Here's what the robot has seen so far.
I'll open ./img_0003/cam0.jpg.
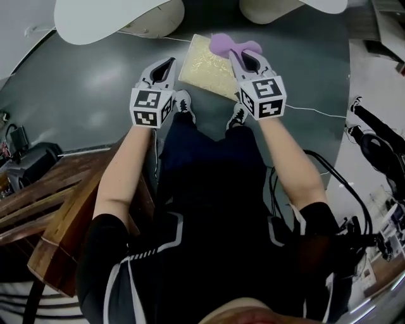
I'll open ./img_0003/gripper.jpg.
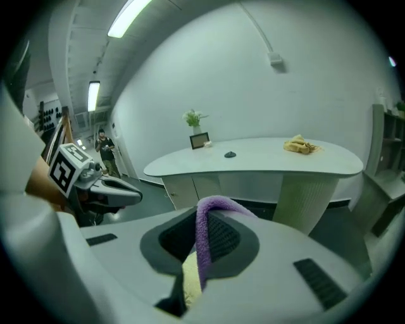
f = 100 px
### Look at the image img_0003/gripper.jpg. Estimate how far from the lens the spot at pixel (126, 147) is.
It's 206.6 centimeters away.

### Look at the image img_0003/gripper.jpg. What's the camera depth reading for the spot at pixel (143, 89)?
Close to 110.1 centimeters.

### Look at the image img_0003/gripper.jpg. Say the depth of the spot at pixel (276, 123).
About 58.4 centimeters.

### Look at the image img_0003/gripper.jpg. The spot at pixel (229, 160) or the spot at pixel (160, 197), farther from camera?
It would be the spot at pixel (160, 197).

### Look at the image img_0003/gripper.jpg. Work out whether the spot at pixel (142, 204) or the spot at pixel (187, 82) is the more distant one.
The spot at pixel (142, 204).

